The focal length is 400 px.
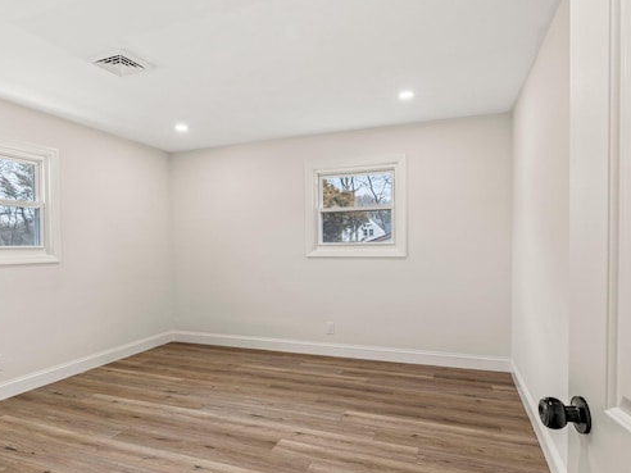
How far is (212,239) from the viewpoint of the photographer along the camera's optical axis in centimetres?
494

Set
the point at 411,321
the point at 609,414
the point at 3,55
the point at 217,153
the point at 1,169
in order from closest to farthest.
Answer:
1. the point at 609,414
2. the point at 3,55
3. the point at 1,169
4. the point at 411,321
5. the point at 217,153

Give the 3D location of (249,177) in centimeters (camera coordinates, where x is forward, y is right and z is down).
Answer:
(477, -80, -71)

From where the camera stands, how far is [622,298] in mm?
629

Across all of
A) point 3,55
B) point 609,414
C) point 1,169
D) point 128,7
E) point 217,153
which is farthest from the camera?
point 217,153

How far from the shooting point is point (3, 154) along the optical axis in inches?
127

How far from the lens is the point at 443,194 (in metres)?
4.08

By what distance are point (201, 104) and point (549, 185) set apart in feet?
8.85

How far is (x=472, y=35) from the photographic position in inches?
95.8

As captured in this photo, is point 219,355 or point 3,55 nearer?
point 3,55

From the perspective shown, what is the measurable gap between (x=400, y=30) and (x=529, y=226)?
1642mm

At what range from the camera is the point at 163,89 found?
307cm

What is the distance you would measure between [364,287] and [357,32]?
2619 mm

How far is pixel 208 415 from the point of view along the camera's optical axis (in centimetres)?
283

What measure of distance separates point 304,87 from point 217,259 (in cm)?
256

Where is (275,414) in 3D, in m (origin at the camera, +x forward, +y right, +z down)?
(2.86, -0.30, 1.31)

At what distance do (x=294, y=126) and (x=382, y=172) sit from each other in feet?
3.51

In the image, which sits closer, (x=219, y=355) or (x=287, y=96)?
(x=287, y=96)

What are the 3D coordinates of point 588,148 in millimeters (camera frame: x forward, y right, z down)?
(743, 484, -157)

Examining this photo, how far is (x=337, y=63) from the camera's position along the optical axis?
2.74m

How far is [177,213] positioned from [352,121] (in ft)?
8.44

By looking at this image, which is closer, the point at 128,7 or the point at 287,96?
the point at 128,7

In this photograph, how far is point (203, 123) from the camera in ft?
13.0
